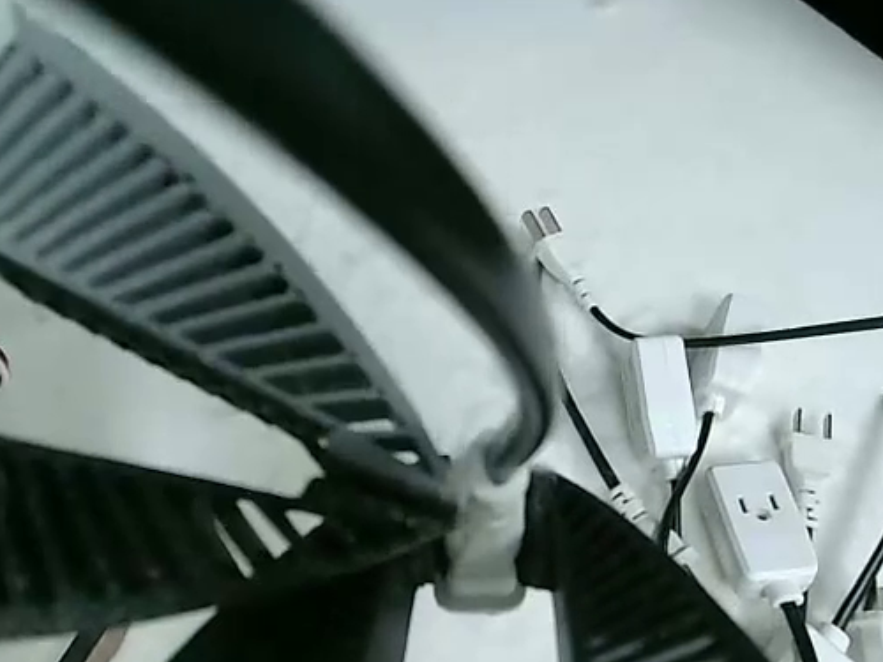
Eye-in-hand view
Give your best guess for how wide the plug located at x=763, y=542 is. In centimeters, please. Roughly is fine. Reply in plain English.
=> Close to 3 centimetres.
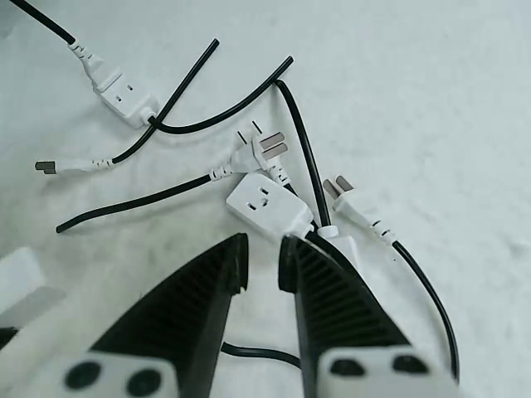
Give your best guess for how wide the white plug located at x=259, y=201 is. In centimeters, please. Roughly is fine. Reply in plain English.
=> Close to 3 centimetres.
